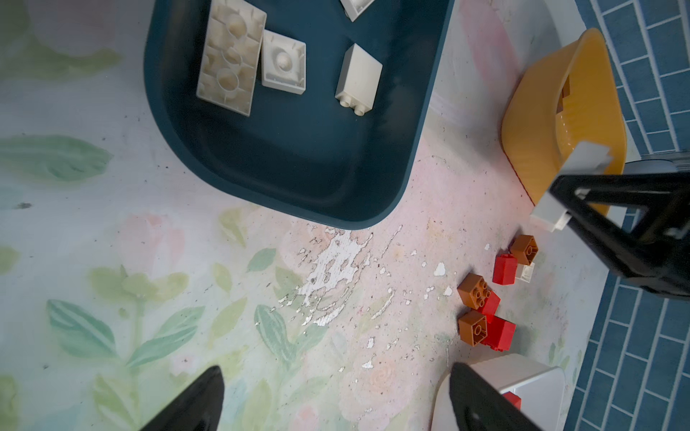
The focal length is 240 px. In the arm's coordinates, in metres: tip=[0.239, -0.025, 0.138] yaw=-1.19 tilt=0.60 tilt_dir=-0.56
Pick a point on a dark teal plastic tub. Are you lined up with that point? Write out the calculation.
Dark teal plastic tub: pixel (317, 162)
Where the gripper would land, going straight down: (264, 276)
Offset right in the picture ≈ 0.048 m
Offset up in the picture ≈ 0.090 m
Picture right, in the arm's axes = (cos(yaw), sin(yaw)) = (cos(-1.19), sin(-1.19)) = (0.372, -0.928)
Picture up, in the arm's axes = (-sin(yaw), cos(yaw)) = (0.928, 0.372)
Move = offset right * picture right + offset up * picture up = 0.048 * (0.372, -0.928) + 0.090 * (0.928, 0.372) = (0.101, -0.011) m
New position = tip + move = (0.239, -0.025) + (0.101, -0.011) = (0.340, -0.036) m
Length of the move = sqrt(0.101^2 + (-0.011)^2) = 0.102 m
Lined up (within 0.02 m)? 0.102 >= 0.02, so no
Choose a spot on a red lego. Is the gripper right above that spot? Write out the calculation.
Red lego: pixel (506, 261)
Where the gripper would land, going straight down: (264, 276)
Offset right in the picture ≈ 0.341 m
Offset up in the picture ≈ -0.026 m, ignoring height (the point only appears above the landing spot because of the viewpoint)
Picture right, in the arm's axes = (cos(yaw), sin(yaw)) = (cos(-1.19), sin(-1.19)) = (0.372, -0.928)
Picture up, in the arm's axes = (-sin(yaw), cos(yaw)) = (0.928, 0.372)
Move = offset right * picture right + offset up * picture up = 0.341 * (0.372, -0.928) + (-0.026) * (0.928, 0.372) = (0.103, -0.326) m
New position = tip + move = (0.239, -0.025) + (0.103, -0.326) = (0.342, -0.351) m
Length of the move = sqrt(0.103^2 + (-0.326)^2) = 0.342 m
Lined up (within 0.02 m)? 0.342 >= 0.02, so no
